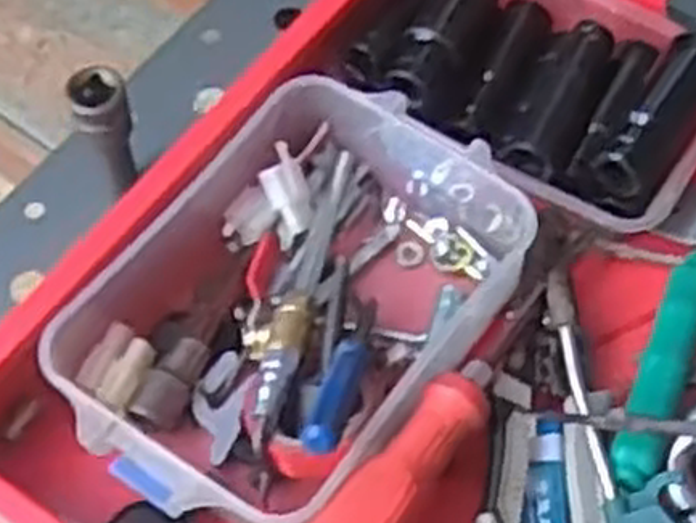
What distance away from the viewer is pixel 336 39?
53.6cm

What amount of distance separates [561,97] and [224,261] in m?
0.16

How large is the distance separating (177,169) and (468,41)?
14.8cm

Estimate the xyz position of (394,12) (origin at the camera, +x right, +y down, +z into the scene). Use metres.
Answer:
(0.021, -0.109, 0.549)

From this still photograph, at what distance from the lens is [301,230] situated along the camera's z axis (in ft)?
1.73

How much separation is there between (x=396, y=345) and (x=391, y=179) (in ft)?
0.26

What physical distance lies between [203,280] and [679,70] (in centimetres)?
22.4

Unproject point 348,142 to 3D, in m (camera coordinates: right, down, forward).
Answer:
(0.001, -0.051, 0.541)

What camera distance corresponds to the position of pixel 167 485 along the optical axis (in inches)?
17.34

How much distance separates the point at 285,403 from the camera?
473mm

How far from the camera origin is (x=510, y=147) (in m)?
0.52

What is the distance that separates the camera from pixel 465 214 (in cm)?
53.9

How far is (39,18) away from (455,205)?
2.916ft

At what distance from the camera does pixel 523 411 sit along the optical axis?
1.537ft

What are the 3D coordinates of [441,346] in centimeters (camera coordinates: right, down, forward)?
(3.6, 3.3, 47.2)

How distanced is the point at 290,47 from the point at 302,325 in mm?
119

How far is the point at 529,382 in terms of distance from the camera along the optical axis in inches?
19.31

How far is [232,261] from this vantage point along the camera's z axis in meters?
0.53
